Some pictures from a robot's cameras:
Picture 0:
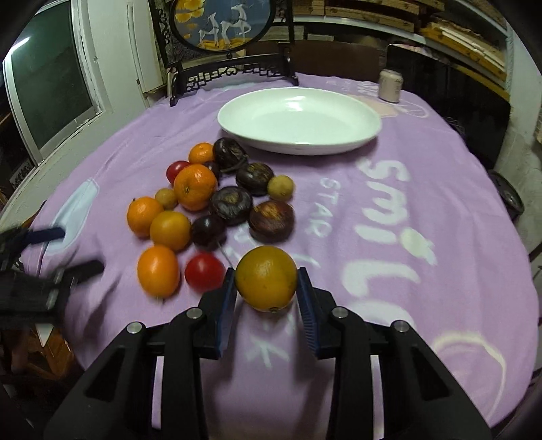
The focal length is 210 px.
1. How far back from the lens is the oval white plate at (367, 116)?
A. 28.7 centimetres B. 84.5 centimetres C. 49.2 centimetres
A. 28.7 centimetres
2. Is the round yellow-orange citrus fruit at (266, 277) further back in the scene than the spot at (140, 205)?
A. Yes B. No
B. No
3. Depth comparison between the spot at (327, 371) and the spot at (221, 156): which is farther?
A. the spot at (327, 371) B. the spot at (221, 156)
B. the spot at (221, 156)
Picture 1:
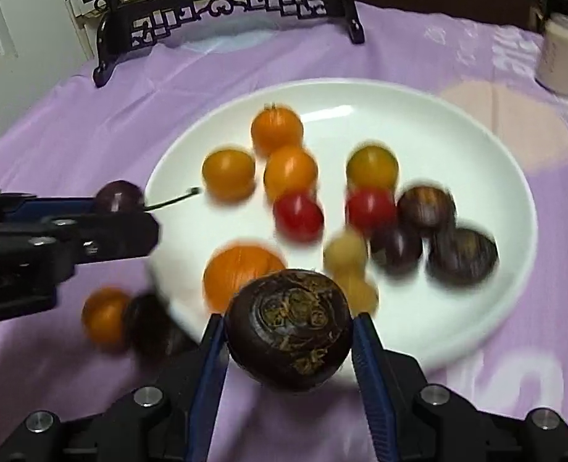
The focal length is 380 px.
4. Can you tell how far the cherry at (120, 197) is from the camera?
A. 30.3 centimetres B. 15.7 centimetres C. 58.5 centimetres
B. 15.7 centimetres
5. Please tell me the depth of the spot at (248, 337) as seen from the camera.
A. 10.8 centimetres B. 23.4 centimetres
A. 10.8 centimetres
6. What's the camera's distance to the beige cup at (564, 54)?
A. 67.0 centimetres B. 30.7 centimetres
B. 30.7 centimetres
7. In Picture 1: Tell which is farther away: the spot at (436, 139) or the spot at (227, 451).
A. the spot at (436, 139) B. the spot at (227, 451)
A. the spot at (436, 139)
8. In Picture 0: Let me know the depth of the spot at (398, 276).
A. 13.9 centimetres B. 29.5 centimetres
A. 13.9 centimetres
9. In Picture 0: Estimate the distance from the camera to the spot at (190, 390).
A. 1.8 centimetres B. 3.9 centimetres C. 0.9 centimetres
B. 3.9 centimetres
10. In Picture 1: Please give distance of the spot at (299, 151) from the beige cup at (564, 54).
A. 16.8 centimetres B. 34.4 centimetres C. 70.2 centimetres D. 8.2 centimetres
B. 34.4 centimetres
